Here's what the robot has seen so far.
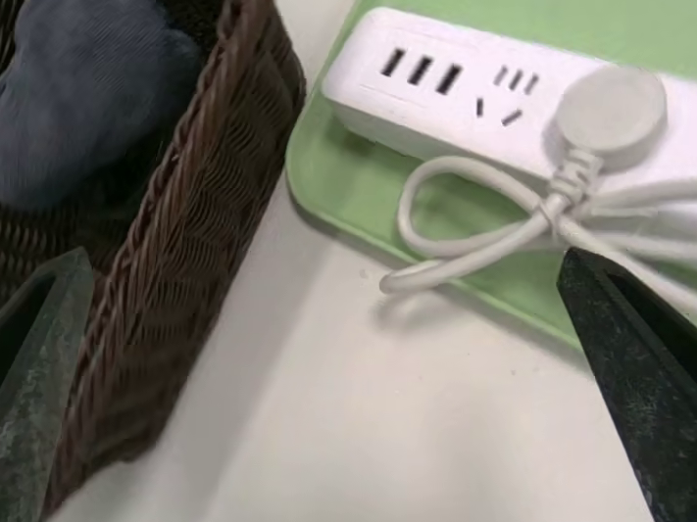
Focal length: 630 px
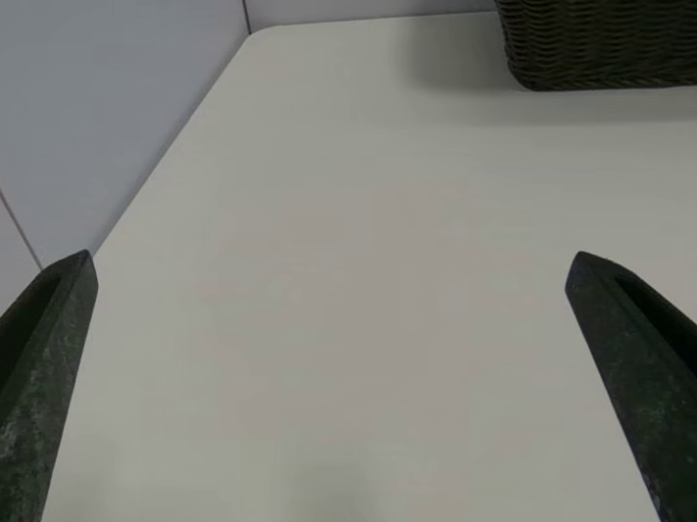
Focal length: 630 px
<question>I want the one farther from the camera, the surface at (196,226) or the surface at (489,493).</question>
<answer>Comparing the surface at (196,226) with the surface at (489,493), the object at greater depth is the surface at (196,226).</answer>
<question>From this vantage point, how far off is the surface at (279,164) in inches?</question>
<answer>The z-distance from the camera to the surface at (279,164) is 17.2 inches.</answer>
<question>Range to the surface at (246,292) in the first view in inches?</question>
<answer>The image puts the surface at (246,292) in the first view at a depth of 13.1 inches.</answer>
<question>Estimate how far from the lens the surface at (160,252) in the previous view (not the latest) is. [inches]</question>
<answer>The scene depth at the surface at (160,252) in the previous view (not the latest) is 9.4 inches.</answer>
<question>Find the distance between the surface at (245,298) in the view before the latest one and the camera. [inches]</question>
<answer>The distance between the lens and the surface at (245,298) in the view before the latest one is 13.1 inches.</answer>
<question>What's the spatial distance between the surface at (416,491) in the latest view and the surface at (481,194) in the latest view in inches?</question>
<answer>The distance of the surface at (416,491) in the latest view from the surface at (481,194) in the latest view is about 7.7 inches.</answer>
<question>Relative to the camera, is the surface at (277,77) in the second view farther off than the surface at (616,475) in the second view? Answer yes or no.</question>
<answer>yes</answer>
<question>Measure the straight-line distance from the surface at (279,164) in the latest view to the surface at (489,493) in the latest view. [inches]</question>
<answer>Between the surface at (279,164) in the latest view and the surface at (489,493) in the latest view, the distance is 10.5 inches.</answer>
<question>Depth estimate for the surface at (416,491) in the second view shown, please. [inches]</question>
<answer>The camera sees the surface at (416,491) in the second view shown at a depth of 9.9 inches.</answer>
